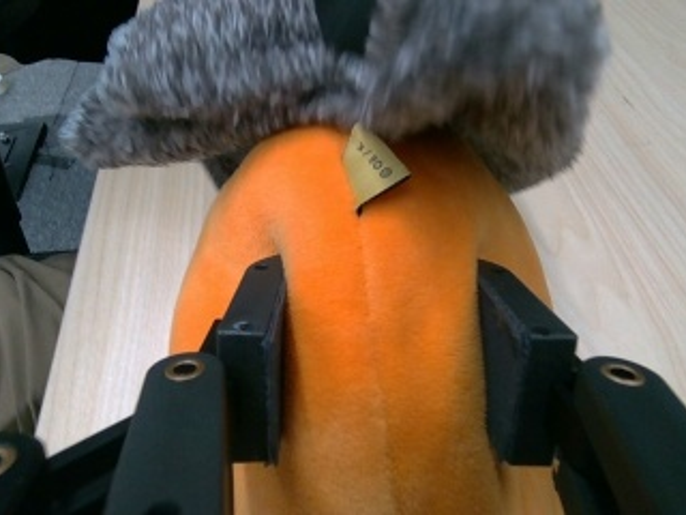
At what distance from the camera does pixel (607,131) appear? Report lengths in inches. Round it. Digits only.

12

At what distance from the camera does pixel (292,494) appear? Report lengths in inches. Round it. Digits only.

3

At what distance from the camera does pixel (123,204) appear? Report lengths in inches. Round it. Digits only.

10

At what distance from the camera does pixel (627,114) appear? Report lengths in inches. Round it. Digits only.

12

At what distance from the camera does pixel (43,26) appear? Report lengths in inches. Round it. Digits only.

44

